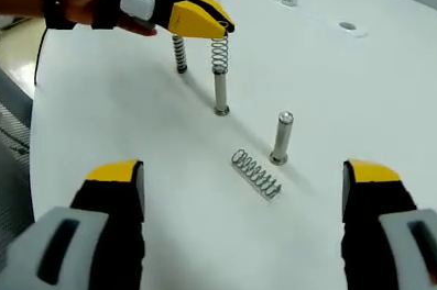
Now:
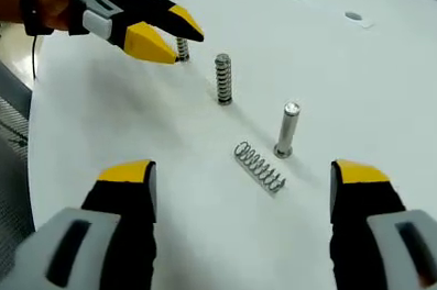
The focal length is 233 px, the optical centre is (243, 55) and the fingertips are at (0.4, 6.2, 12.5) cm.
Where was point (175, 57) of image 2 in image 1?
[175, 68]
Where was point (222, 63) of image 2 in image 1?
[220, 74]
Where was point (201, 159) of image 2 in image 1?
[199, 166]
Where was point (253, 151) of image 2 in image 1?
[250, 158]
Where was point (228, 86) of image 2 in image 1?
[225, 96]
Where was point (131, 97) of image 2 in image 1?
[130, 105]
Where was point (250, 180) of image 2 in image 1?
[247, 186]
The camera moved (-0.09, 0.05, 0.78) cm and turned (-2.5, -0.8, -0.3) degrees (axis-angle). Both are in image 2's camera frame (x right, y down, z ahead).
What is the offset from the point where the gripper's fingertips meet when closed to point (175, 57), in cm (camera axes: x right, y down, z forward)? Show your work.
Same point in image 1: (175, 68)
Lens distortion: small
Corrected for the turn = (175, 68) rotated by (2.5, 0.8, 0.3) degrees = (179, 57)
Disparity in x = 179 - 175 = 4 px, too small to triangulate
Depth: about 18.2 cm
Right of the camera: about -5.5 cm
Down from the camera: about 0.2 cm
From the fingertips = (right, down, depth) - fingertips = (-5.5, 0.2, 18.2) - (0.4, 6.2, 12.5) = (-5.9, -6.0, 5.7) cm
Would closing now pinch that exact spot? no
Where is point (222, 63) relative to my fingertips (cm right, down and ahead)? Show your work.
Same point in image 1: (220, 74)
Lens distortion: small
Corrected for the turn = (220, 74) rotated by (2.5, 0.8, 0.3) degrees = (223, 64)
Disparity in x = 223 - 222 = 1 px, too small to triangulate
Depth: about 21.3 cm
Right of the camera = (x - centre x) * depth / focal length = (222 - 243) * 21.3 / 233 = -1.9 cm
Down from the camera = (y - centre y) * depth / focal length = (63 - 55) * 21.3 / 233 = 0.7 cm
From the fingertips = (right, down, depth) - fingertips = (-1.9, 0.7, 21.3) - (0.4, 6.2, 12.5) = (-2.3, -5.5, 8.8) cm
Would closing now pinch that exact spot? no
